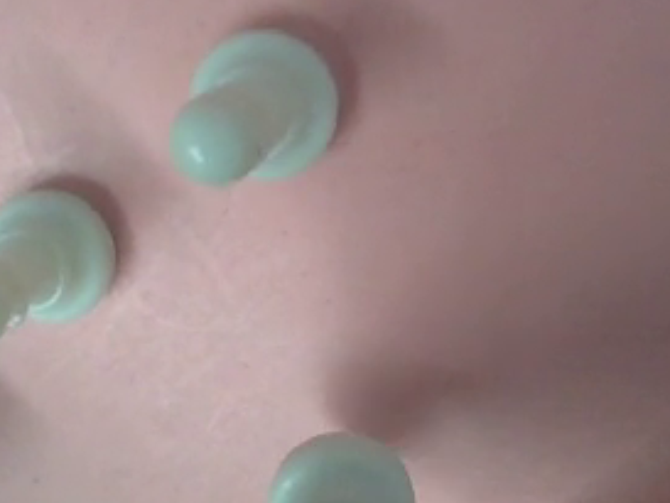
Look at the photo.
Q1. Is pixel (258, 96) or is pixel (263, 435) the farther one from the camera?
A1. Pixel (263, 435).

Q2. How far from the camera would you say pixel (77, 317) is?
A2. 117 mm.

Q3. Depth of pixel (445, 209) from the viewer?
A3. 104 mm.

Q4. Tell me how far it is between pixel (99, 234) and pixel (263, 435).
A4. 31 mm.

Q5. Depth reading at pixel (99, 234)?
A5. 111 mm.

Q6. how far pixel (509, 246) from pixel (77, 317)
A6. 53 mm.

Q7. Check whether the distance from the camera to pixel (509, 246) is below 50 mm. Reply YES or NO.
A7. NO.

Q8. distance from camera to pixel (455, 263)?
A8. 106 mm.

